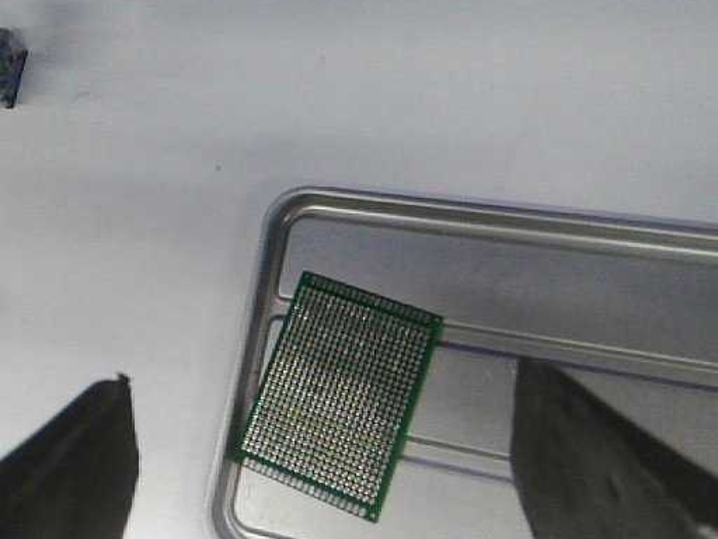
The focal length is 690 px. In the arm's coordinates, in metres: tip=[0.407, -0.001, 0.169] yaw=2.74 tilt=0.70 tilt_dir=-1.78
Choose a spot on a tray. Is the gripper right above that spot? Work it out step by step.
Tray: pixel (645, 306)
Going straight down, the gripper lands at: (393, 448)
Offset right in the picture ≈ 0.095 m
Offset up in the picture ≈ 0.047 m
Picture right, in the arm's axes = (cos(yaw), sin(yaw)) = (cos(2.74), sin(2.74)) = (-0.920, 0.391)
Picture up, in the arm's axes = (-sin(yaw), cos(yaw)) = (-0.391, -0.920)
Move = offset right × picture right + offset up × picture up = 0.095 × (-0.920, 0.391) + 0.047 × (-0.391, -0.920) = (-0.106, -0.006) m
Target = tip + move = (0.407, -0.001) + (-0.106, -0.006) = (0.301, -0.007) m
Distance to move = √((-0.106)² + (-0.006)²) = 0.106 m
Lined up (within 0.02 m)? 0.106 ≥ 0.02, so no
